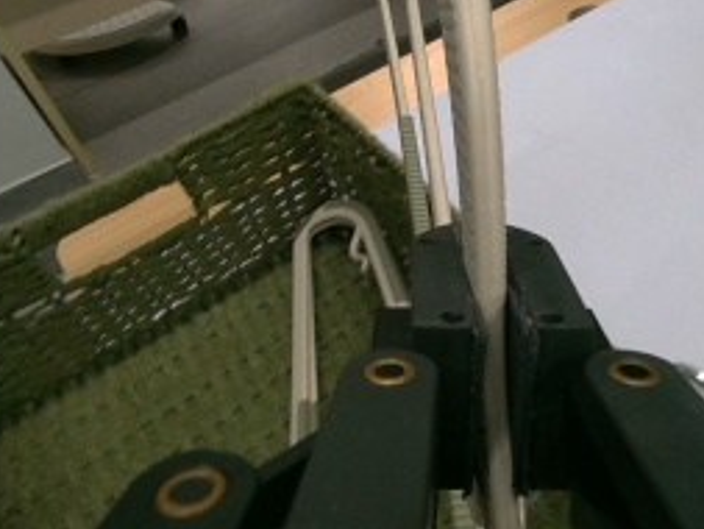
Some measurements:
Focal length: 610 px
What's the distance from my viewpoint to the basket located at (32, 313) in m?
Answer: approx. 0.351 m
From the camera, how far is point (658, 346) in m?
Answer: approx. 0.338 m
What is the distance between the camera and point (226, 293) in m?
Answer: approx. 0.413 m
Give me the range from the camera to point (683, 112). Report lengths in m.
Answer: approx. 0.458 m
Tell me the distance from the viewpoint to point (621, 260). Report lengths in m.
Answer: approx. 0.381 m
